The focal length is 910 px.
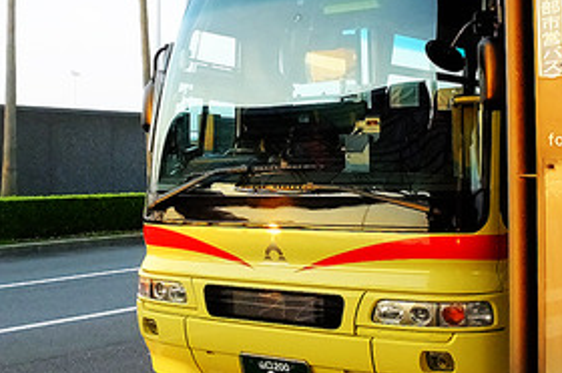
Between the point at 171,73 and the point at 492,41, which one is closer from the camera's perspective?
the point at 492,41

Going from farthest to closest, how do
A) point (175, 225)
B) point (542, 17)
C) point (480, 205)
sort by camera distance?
point (175, 225), point (480, 205), point (542, 17)

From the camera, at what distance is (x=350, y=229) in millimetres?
4464

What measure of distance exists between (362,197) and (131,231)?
1644 cm

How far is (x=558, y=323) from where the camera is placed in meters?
3.05

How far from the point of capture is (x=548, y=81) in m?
3.00

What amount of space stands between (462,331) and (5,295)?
8.11 metres

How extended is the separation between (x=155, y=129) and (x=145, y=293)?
964 millimetres

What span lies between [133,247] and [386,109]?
46.2ft

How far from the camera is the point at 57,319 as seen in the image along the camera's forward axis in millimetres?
9253

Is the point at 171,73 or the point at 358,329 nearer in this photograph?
the point at 358,329

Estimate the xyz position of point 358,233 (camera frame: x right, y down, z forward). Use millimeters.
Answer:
(371, 223, 4436)

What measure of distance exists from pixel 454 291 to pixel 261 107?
1431 millimetres

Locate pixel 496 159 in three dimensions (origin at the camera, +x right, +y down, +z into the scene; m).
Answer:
(1.01, -0.13, 4.31)

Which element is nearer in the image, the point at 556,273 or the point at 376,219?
the point at 556,273

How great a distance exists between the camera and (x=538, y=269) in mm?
3092

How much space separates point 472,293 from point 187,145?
1822 millimetres

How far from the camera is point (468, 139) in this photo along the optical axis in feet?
14.0

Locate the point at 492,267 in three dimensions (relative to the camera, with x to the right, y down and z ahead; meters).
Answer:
(0.97, 0.37, 4.25)

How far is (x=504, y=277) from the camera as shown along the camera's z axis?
4.29 meters

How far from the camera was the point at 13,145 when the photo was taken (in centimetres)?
2227

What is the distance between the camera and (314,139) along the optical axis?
15.3ft

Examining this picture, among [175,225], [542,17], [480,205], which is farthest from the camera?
[175,225]
